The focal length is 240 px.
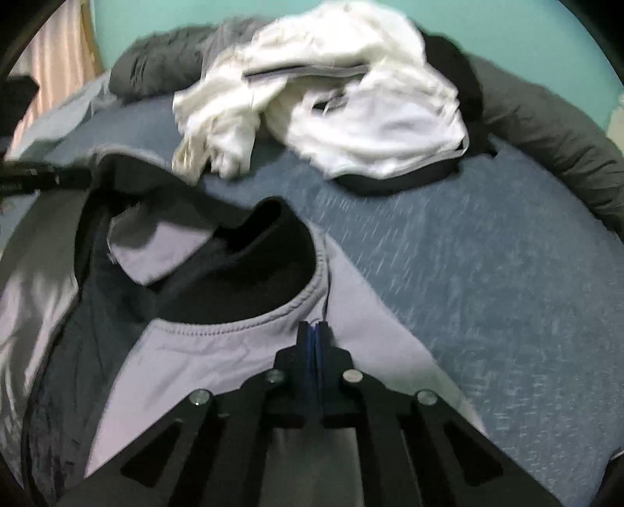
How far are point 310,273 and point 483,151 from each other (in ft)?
1.218

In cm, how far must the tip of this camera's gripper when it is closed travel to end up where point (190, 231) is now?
10.8

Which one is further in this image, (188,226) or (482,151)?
(482,151)

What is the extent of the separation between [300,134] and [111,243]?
8.45 inches

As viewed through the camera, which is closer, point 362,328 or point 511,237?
point 362,328

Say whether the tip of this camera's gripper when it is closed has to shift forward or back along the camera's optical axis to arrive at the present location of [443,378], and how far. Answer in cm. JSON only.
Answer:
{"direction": "back", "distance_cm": 2.3}

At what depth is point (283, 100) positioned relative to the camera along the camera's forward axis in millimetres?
229

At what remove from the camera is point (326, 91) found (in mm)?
230

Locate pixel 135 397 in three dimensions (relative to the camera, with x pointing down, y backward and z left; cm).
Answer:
(6.9, -9.0, 9.5)

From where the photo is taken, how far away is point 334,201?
0.202 meters

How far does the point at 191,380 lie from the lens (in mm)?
102

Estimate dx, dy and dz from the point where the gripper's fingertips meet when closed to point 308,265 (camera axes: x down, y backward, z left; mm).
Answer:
(-39, -3, 3)

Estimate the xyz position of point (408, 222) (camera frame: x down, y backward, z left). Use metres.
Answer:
(-0.040, -0.192, -0.083)

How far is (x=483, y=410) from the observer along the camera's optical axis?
0.101 m

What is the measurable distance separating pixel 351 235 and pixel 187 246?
0.120m

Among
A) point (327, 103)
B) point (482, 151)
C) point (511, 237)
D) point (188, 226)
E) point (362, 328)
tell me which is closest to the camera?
point (362, 328)

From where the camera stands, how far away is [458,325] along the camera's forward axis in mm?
134

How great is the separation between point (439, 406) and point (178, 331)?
124 mm

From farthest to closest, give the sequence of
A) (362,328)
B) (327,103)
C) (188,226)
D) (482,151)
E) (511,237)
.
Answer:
(482,151)
(327,103)
(511,237)
(188,226)
(362,328)

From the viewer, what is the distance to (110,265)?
133 millimetres

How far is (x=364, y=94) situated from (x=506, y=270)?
23.9 centimetres

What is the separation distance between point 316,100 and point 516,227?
27.2 cm

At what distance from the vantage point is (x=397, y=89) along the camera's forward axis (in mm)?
215

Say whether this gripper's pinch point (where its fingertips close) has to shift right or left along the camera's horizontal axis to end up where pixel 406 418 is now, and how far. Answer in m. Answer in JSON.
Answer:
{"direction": "right", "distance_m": 0.030}

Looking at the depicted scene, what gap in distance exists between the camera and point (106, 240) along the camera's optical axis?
12.4 centimetres

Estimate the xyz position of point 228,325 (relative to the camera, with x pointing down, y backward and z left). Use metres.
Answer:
(0.028, -0.111, 0.041)

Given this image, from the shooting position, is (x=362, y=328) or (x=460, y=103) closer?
(x=362, y=328)
